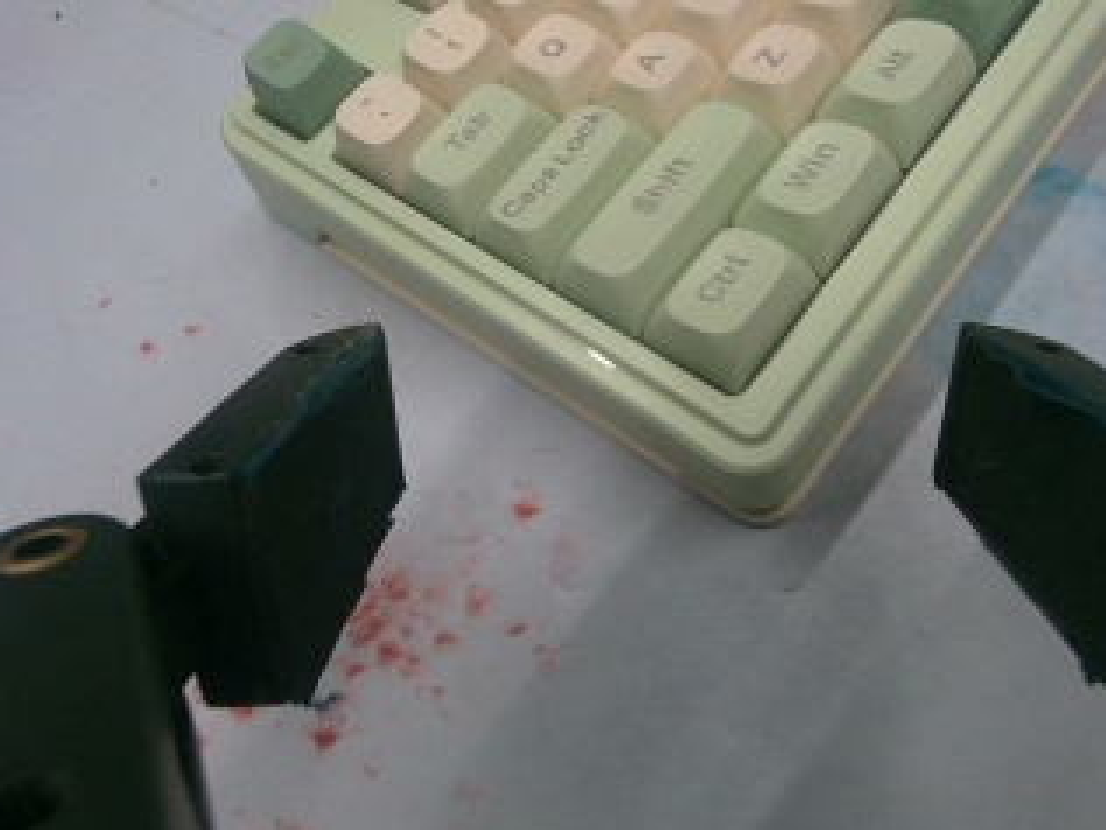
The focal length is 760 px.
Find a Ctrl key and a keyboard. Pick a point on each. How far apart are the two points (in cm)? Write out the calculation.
Ctrl key: at (719, 323), depth ≈ 10.8 cm
Keyboard: at (677, 190), depth ≈ 11.9 cm
Difference across the image ≈ 2.3 cm
Depth difference = 11.9 − 10.8 = 1.1 cm
Total distance = √(difference across the image² + depth difference²) = √(2.3² + 1.1²) = 2.5 cm
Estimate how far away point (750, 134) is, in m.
0.12
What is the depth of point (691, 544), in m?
0.13
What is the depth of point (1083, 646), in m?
0.08
